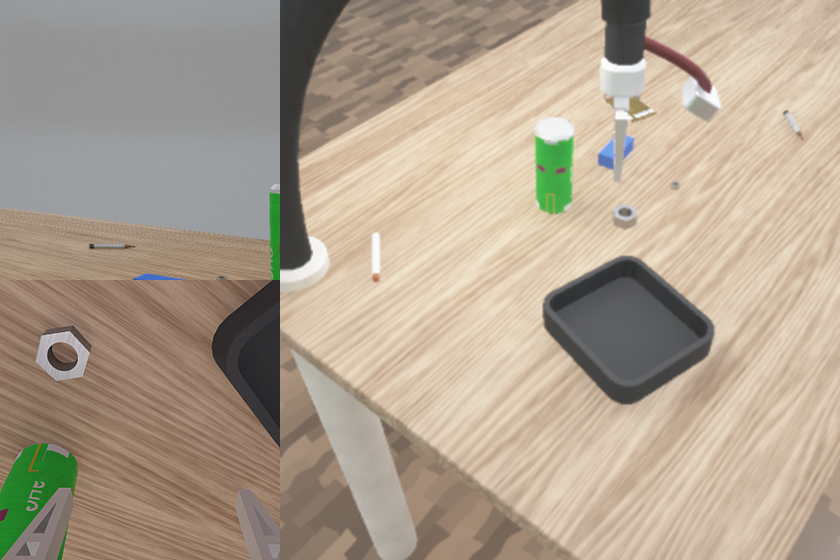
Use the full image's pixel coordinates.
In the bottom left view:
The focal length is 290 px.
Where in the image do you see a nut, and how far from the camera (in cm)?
(58,365), 21.2 cm

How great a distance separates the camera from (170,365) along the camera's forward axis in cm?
22.7

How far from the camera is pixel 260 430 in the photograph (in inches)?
10.35

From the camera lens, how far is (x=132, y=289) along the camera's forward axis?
19.8cm

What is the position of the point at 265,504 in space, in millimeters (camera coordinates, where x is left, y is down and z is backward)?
(-137, 92, -313)

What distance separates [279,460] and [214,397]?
0.10 m

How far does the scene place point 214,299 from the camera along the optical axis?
204mm

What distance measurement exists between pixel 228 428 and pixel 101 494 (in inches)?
5.40

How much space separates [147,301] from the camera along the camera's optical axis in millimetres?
202

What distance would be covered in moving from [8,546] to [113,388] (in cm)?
12.7

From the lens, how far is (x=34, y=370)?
0.22 m

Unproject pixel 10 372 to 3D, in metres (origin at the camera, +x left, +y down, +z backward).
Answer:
(0.096, -0.035, -0.223)

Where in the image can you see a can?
(25, 498)

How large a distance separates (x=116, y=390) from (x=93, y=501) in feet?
0.40

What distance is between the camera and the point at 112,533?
12.54 inches

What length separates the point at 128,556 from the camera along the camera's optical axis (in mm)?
341
